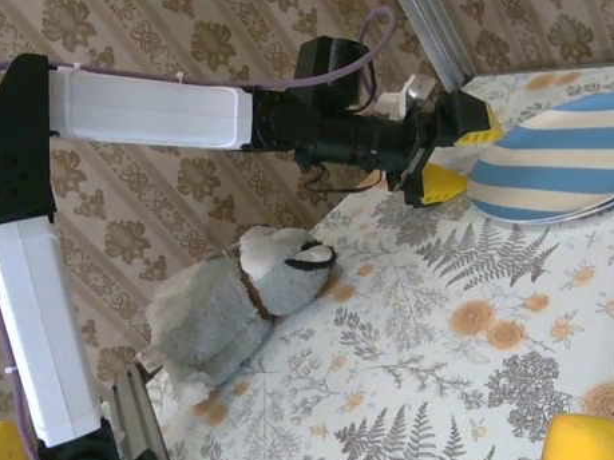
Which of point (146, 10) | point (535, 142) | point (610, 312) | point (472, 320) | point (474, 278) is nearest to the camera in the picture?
point (610, 312)

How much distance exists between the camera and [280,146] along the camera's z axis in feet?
1.663

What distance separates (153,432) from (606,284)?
0.519 meters

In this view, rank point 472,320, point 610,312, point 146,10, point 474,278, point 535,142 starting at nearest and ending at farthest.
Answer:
point 610,312 → point 472,320 → point 474,278 → point 535,142 → point 146,10

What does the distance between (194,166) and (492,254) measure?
0.452 m

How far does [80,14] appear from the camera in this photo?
2.214ft

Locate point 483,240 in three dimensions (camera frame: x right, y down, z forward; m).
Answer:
(0.183, 0.011, 0.553)

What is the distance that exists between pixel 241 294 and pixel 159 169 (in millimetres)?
266

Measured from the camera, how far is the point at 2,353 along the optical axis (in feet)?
2.335

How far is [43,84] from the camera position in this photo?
15.00 inches

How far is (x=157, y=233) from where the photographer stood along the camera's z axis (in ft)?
2.542

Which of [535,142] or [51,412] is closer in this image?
[51,412]

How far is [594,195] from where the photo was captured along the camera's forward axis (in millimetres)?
494

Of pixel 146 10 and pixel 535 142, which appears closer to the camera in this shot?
pixel 535 142

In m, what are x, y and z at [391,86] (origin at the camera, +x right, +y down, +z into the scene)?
(0.141, -0.242, 0.896)

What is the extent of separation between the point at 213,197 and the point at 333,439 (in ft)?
1.462

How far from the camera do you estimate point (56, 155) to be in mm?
695

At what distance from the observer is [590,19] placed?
68.7cm

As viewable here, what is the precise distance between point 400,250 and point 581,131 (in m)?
0.231

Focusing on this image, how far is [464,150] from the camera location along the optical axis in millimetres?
710

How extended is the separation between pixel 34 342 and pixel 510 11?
750 mm

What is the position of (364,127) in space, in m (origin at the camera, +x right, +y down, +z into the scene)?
(0.059, -0.106, 0.552)

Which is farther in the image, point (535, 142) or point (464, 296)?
point (535, 142)
